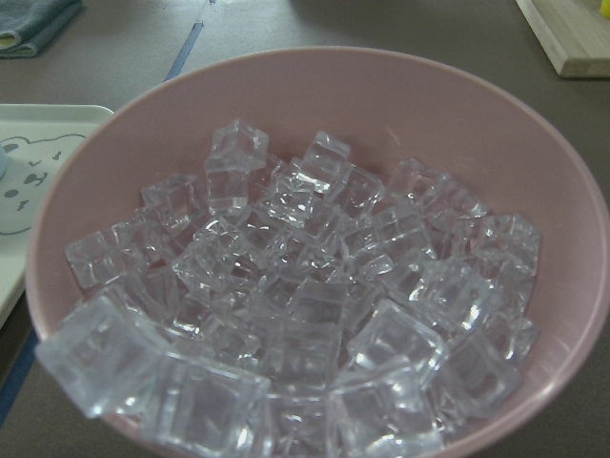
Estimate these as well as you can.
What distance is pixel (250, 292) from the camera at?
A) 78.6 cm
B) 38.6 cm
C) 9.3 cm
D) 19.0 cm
D
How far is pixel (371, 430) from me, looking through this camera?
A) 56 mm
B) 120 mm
B
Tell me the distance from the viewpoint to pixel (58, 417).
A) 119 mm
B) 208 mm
B
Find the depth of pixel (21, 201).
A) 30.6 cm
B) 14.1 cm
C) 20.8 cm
A
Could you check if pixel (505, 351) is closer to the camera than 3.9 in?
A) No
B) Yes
A
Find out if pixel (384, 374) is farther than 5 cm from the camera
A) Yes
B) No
A
